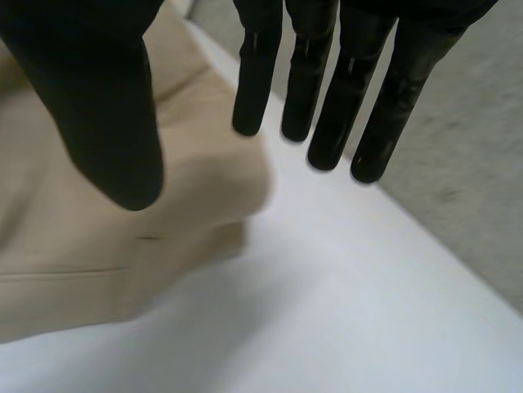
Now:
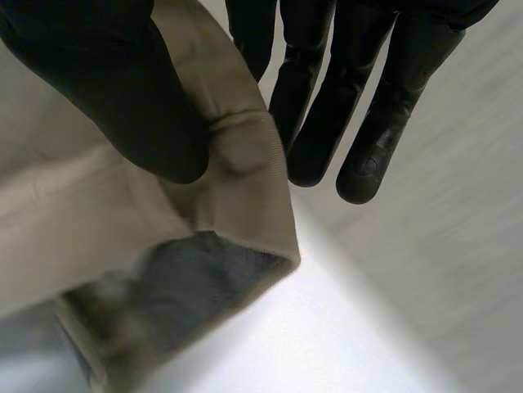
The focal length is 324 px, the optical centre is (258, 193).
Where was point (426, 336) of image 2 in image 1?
out of view
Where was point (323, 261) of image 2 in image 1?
[424, 238]
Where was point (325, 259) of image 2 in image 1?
[426, 237]
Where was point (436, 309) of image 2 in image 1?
out of view
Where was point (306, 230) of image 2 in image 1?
[401, 208]
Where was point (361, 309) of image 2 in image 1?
[474, 287]
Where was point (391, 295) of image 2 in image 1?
[507, 271]
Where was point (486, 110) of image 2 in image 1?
out of view
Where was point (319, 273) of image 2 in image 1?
[424, 250]
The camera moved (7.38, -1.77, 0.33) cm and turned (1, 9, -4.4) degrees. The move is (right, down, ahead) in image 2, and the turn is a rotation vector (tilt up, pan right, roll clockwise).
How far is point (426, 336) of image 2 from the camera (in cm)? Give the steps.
Match in image 1: out of view, so can't triangulate
Depth: about 55.8 cm
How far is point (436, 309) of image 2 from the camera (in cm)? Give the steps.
Match in image 1: out of view, so can't triangulate
Depth: about 54.7 cm
